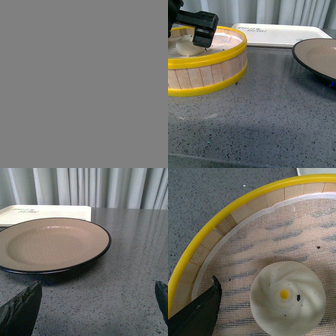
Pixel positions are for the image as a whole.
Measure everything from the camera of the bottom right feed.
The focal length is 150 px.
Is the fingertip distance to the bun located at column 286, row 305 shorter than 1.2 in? Yep.
